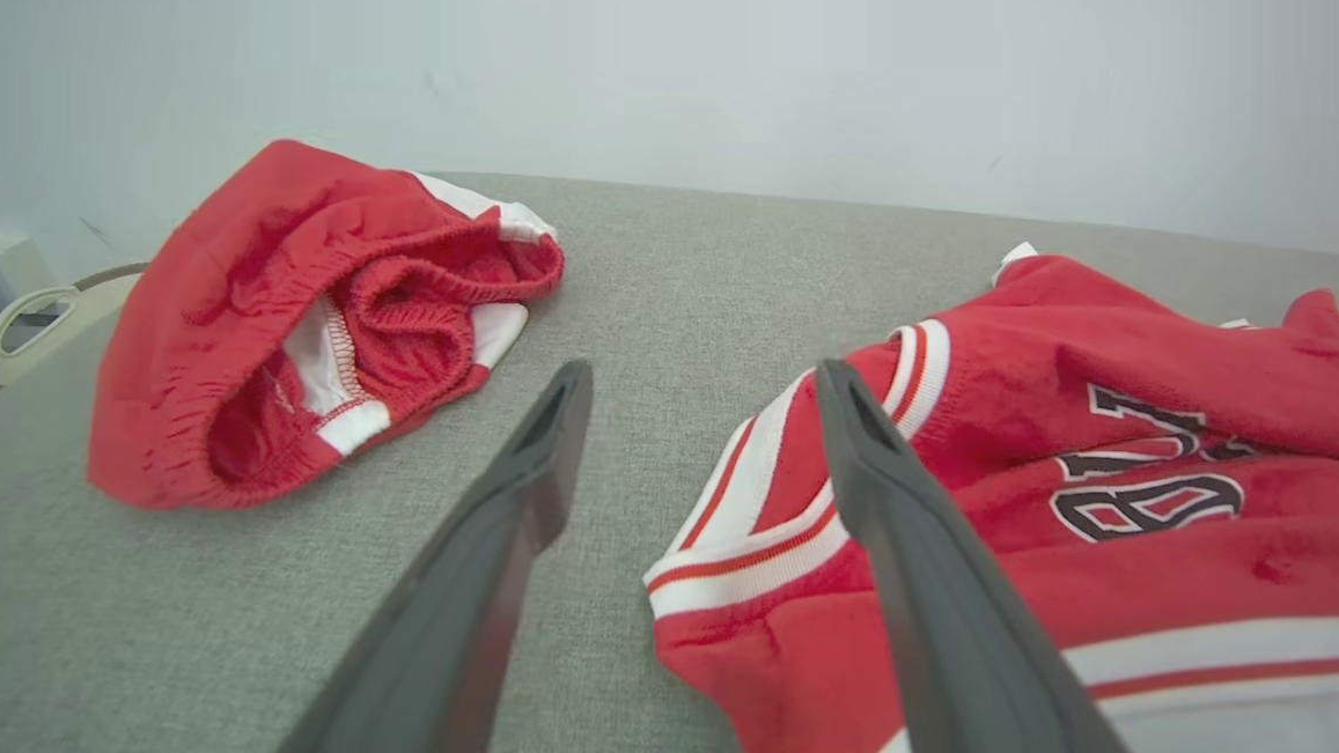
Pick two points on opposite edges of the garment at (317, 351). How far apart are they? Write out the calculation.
True span ≈ 10.7 cm
Edges: (169, 238), (416, 426)
Span in pixels = √((416 − 169)² + (426 − 238)²) = 310 px
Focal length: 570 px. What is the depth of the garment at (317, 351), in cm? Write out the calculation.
Distance from the camera = focal length × true span / span in pixels = 570 × 10.7 / 310 = 19.7 cm
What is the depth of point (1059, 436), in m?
0.179
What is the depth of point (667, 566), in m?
0.149
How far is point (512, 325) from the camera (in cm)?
22.8
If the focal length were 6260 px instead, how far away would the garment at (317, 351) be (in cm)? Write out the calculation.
Distance from the camera = focal length × true span / span in pixels = 6260 × 10.7 / 310 = 216.1 cm
